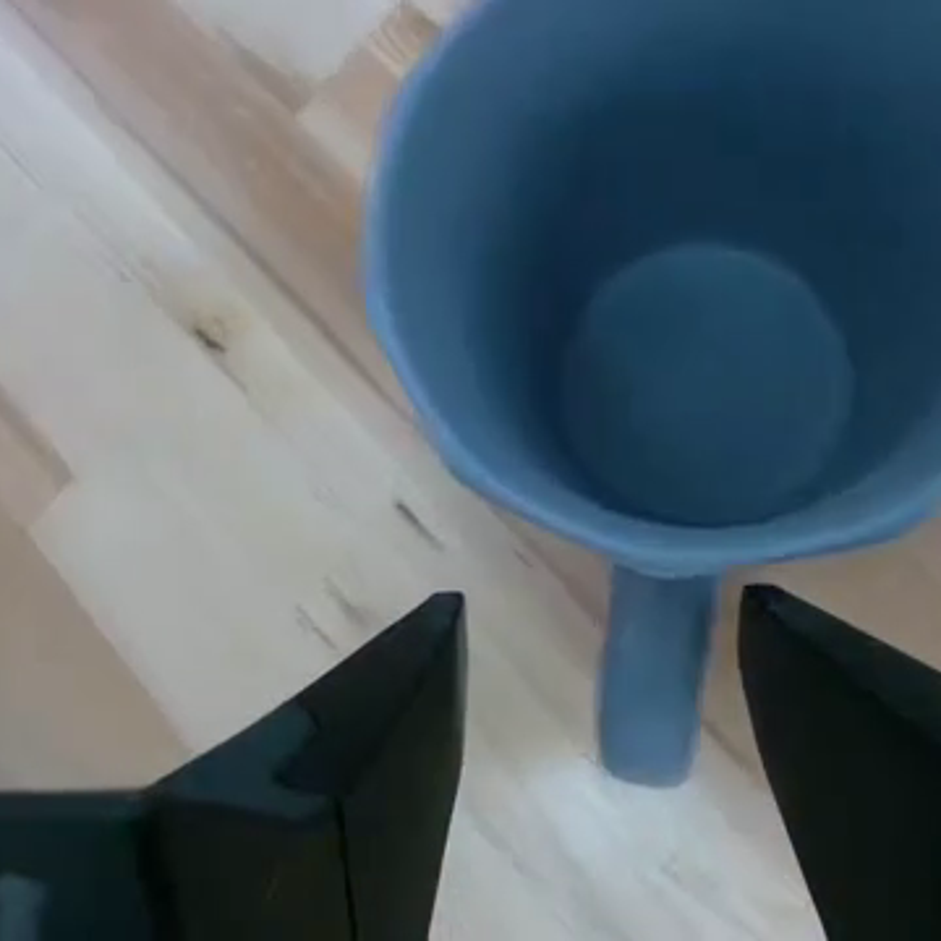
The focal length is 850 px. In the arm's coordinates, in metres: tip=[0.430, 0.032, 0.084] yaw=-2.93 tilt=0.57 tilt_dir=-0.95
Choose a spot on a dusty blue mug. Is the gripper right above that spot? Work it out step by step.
Dusty blue mug: pixel (730, 210)
Going straight down, the gripper lands at: (665, 626)
Error right in the picture ≈ 0.020 m
Error up in the picture ≈ 0.079 m
Picture right, in the arm's axes = (cos(yaw), sin(yaw)) = (cos(-2.93), sin(-2.93)) = (-0.978, -0.210)
Picture up, in the arm's axes = (-sin(yaw), cos(yaw)) = (0.210, -0.978)
Move = error right · picture right + error up · picture up = 0.020 · (-0.978, -0.210) + 0.079 · (0.210, -0.978) = (-0.003, -0.081) m
New position = tip + move = (0.430, 0.032) + (-0.003, -0.081) = (0.427, -0.049) m
Distance to move = √((-0.003)² + (-0.081)²) = 0.081 m
Lined up (within 0.02 m)? 0.081 ≥ 0.02, so no
